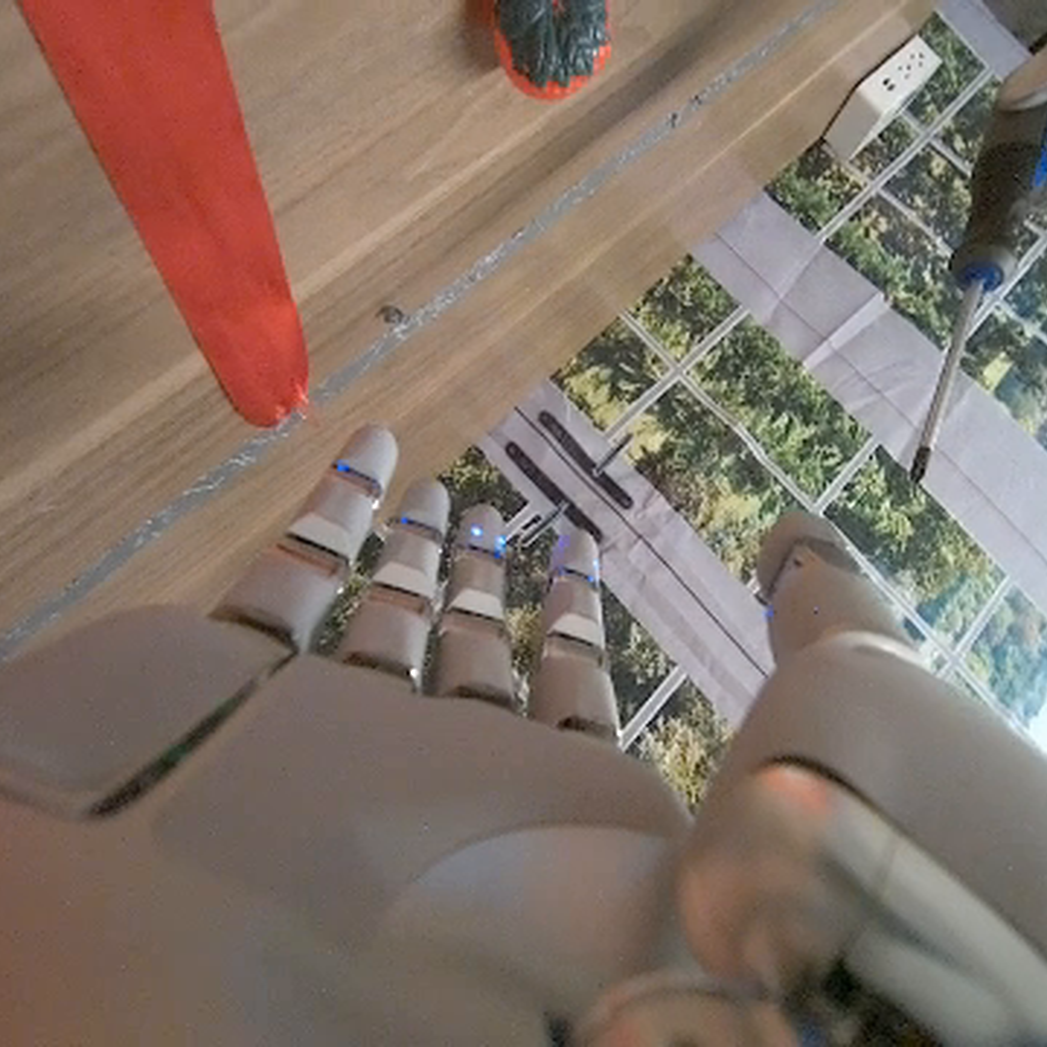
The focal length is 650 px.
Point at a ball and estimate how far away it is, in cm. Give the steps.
Position in the image: (548, 36)
Opposite edges: (495, 49), (609, 49)
Size in the image = 609 − 495 = 114 px
Physical size ≈ 3.9 cm
Distance = focal length × physical size / size in the image = 650 × 3.9 / 114 = 22.2 cm
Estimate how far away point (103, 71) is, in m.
0.151
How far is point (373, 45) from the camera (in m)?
0.204
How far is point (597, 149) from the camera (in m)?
0.372
